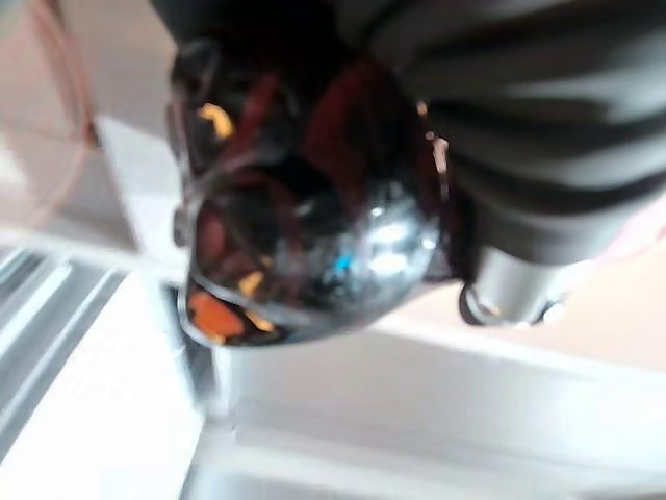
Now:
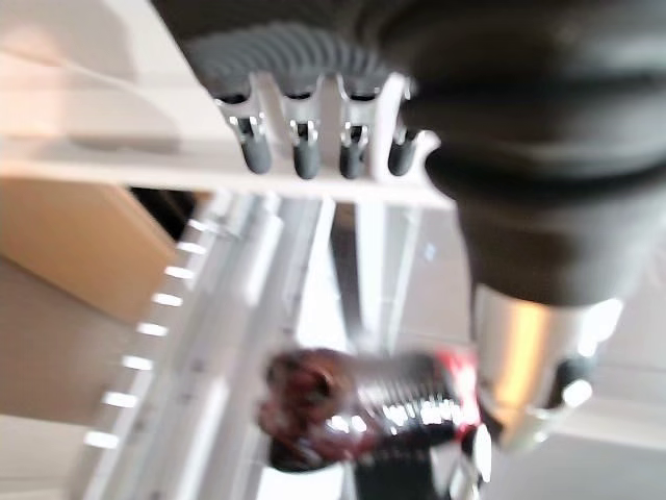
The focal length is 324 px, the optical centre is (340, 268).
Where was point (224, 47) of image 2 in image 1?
moved
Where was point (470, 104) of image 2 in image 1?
on the gripper
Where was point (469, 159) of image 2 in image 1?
on the gripper
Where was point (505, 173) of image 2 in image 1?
on the gripper
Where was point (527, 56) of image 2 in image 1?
on the gripper
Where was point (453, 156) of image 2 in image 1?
on the gripper
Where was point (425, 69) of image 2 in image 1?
on the gripper
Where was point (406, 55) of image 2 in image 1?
on the gripper
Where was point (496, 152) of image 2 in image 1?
on the gripper
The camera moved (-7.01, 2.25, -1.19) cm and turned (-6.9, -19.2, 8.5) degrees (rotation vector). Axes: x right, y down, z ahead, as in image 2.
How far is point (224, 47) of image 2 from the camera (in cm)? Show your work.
Match in image 1: it moved, so can't triangulate
Depth ≈ 7.5 cm
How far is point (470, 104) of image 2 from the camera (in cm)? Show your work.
Match in image 1: it moves with the camera, so can't triangulate
Depth ≈ 5.8 cm
